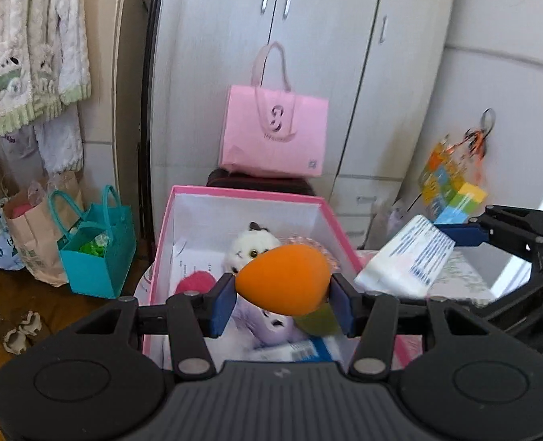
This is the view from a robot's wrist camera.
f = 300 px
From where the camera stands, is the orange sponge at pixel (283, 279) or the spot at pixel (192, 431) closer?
the spot at pixel (192, 431)
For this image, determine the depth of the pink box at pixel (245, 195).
386 mm
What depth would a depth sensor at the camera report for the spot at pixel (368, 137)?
1090 mm
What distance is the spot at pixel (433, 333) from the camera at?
71 mm
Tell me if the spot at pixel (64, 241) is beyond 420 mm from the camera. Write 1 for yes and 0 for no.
1
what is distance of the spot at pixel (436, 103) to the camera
1041 mm
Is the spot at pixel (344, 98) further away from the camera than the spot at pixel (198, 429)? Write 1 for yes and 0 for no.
1
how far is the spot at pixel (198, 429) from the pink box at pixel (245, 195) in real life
351 mm
